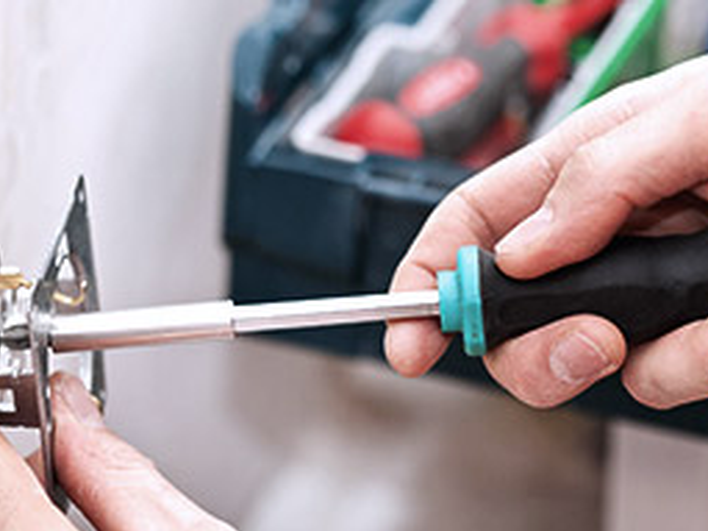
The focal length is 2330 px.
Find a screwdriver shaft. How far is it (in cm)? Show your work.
Location: (229, 321)
Edges: (51, 335), (437, 301)
Size in pixels = sqrt((437 - 51)**2 + (335 - 301)**2) = 387 px
Physical size ~ 9.5 cm
Distance from the camera = focal length * physical size / size in pixels = 2330 * 9.5 / 387 = 57.2 cm
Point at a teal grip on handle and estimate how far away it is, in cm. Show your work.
Location: (462, 301)
Edges: (462, 248), (467, 354)
Size in pixels = sqrt((467 - 462)**2 + (354 - 248)**2) = 106 px
Physical size ~ 2.6 cm
Distance from the camera = focal length * physical size / size in pixels = 2330 * 2.6 / 106 = 57.2 cm
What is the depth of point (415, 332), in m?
0.594
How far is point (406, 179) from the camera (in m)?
0.813
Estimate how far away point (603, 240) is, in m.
0.574
